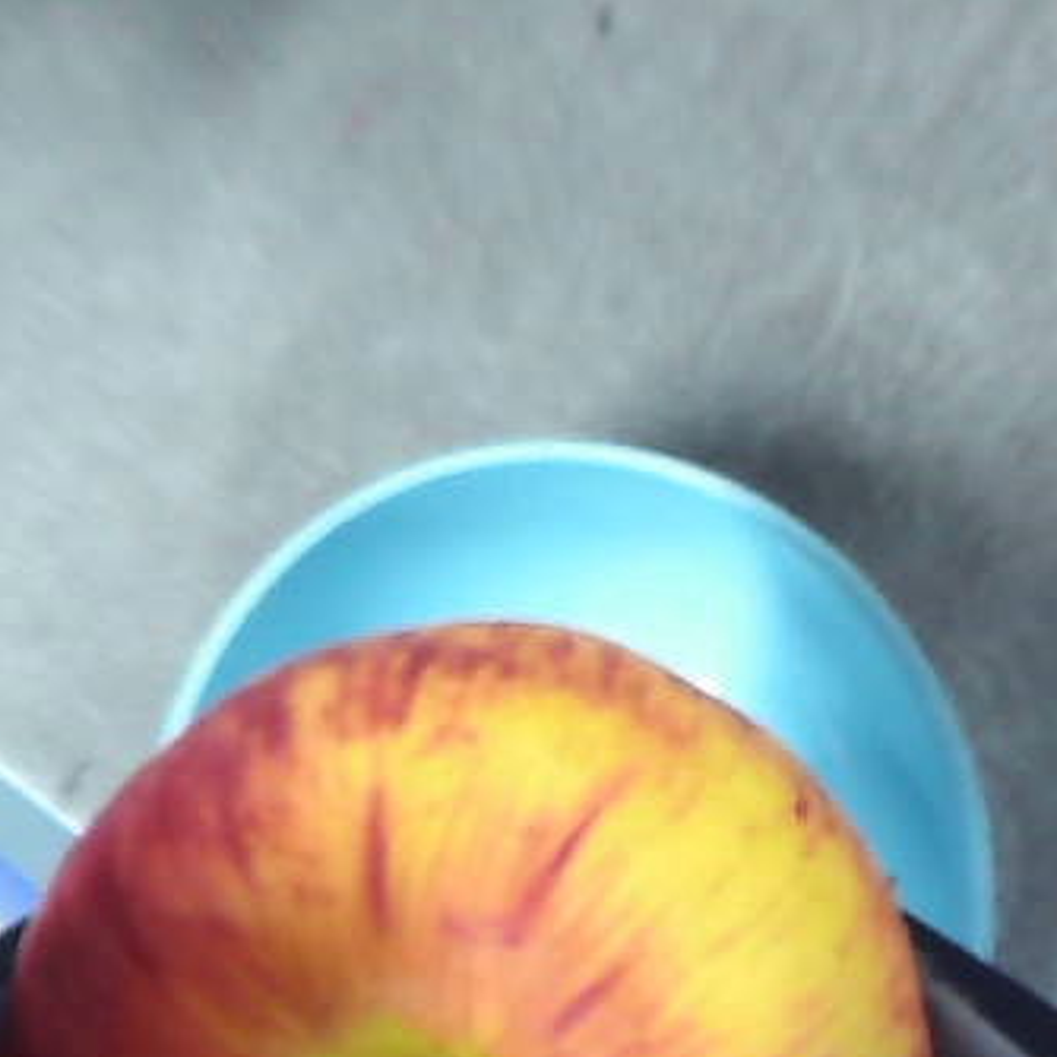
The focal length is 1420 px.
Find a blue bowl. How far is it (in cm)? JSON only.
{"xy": [625, 545], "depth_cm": 21.4}
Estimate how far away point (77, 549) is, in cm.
28.8
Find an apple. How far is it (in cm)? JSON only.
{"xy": [469, 976], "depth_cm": 9.0}
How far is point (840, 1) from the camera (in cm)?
24.2
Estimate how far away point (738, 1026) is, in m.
0.09
